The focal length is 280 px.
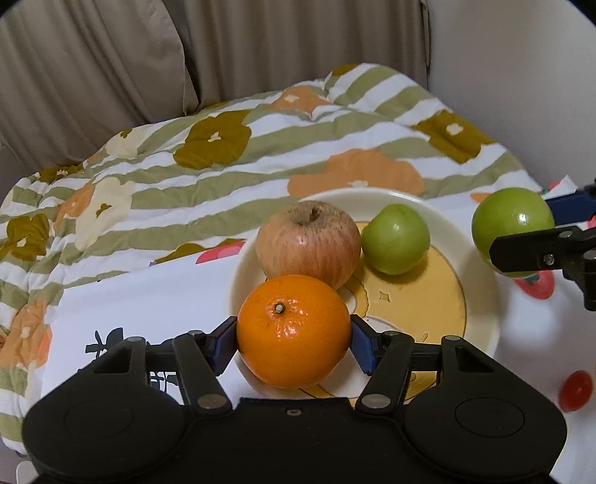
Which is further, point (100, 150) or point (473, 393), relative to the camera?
point (100, 150)

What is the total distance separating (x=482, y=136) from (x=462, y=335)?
0.66 meters

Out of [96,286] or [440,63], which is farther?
[440,63]

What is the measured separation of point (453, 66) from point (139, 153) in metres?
1.30

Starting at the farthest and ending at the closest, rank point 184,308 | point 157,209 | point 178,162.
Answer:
point 178,162 → point 157,209 → point 184,308

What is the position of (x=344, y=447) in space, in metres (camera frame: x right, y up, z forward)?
(0.010, -0.038, 0.045)

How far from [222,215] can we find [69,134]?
113.2 cm

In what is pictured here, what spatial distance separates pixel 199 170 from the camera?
70.8 centimetres

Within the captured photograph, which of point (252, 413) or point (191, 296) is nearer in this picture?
point (252, 413)

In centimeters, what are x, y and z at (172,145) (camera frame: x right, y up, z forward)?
(-40.8, 38.1, 82.2)

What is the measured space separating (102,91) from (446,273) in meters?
1.31

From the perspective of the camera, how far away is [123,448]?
0.124ft

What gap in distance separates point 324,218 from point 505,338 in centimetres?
17.3

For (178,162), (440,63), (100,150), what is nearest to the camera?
(178,162)

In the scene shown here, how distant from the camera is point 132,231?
602 mm

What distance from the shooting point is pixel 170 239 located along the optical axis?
1.912 ft

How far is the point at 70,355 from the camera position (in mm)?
214

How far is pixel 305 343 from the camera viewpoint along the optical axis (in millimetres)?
119

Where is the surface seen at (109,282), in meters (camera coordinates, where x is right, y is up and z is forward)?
(-0.218, -0.029, 0.278)

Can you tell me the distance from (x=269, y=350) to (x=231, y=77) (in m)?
1.17

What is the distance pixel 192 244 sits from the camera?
559 mm

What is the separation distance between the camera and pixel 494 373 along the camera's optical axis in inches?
2.39

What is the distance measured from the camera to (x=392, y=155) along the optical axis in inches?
22.83
